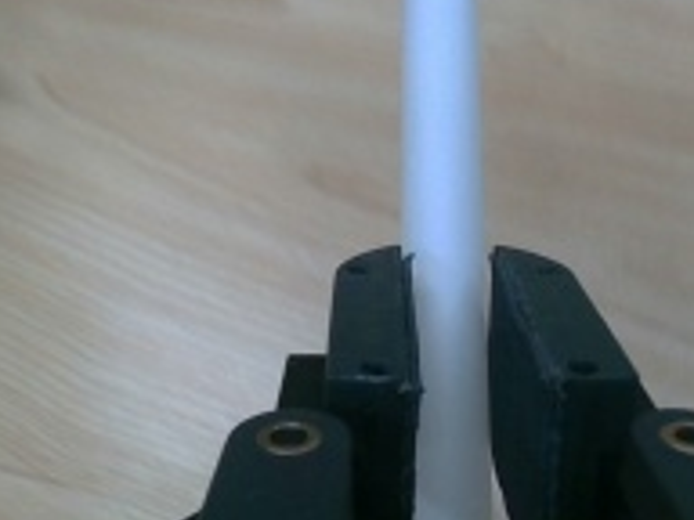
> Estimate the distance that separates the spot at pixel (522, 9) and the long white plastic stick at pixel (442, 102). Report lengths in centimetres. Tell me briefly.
About 13.0 cm.
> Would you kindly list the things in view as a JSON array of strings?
["white rod", "black gripper fingers", "light wood-grain surface"]
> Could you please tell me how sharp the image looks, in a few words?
Somewhat blurry and low resolution.
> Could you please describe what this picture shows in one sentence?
A white rod lies between the two black fingers of a gripper, above a light wood-grain surface.
